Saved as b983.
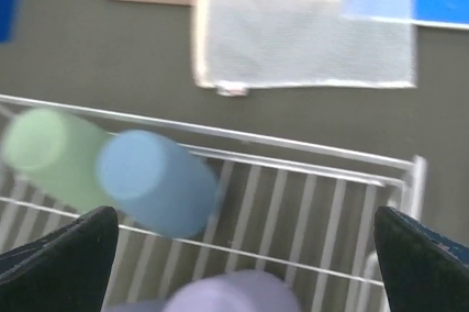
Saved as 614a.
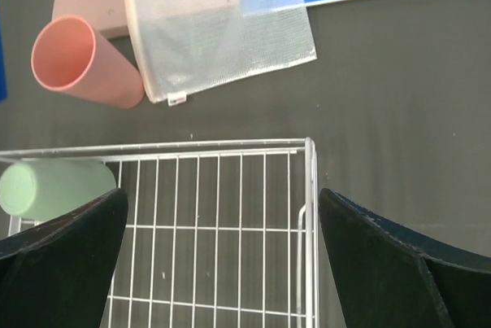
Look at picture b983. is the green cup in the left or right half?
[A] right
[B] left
B
